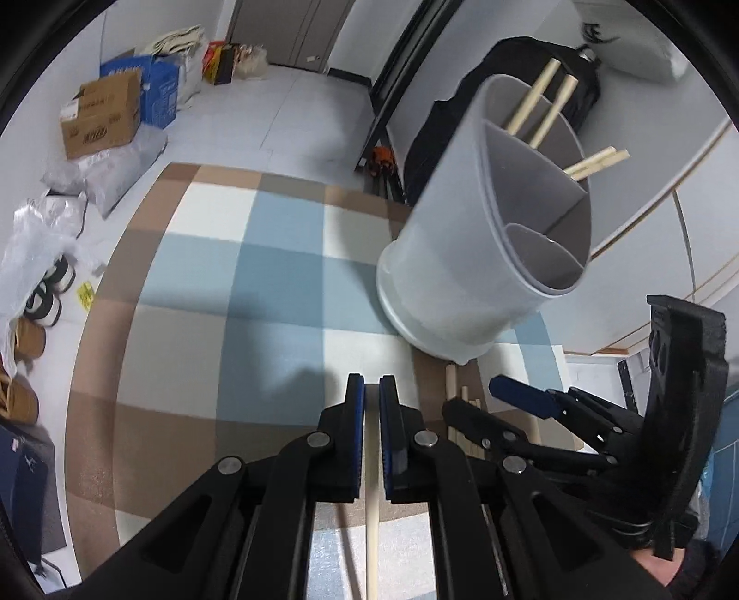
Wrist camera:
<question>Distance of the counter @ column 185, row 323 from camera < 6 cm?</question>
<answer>No</answer>
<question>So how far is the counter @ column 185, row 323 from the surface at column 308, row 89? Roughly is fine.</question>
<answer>Approximately 185 cm</answer>
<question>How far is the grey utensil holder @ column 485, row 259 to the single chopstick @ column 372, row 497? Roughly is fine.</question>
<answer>Approximately 12 cm</answer>
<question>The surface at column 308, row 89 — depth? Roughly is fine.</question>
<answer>Approximately 132 cm</answer>
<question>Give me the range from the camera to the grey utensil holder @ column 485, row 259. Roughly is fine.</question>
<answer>Approximately 12 cm</answer>
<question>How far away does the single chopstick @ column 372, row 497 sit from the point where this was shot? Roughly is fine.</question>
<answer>Approximately 11 cm</answer>
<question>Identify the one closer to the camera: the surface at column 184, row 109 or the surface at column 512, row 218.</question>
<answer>The surface at column 512, row 218</answer>
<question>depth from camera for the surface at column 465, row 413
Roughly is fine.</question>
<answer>Approximately 14 cm</answer>
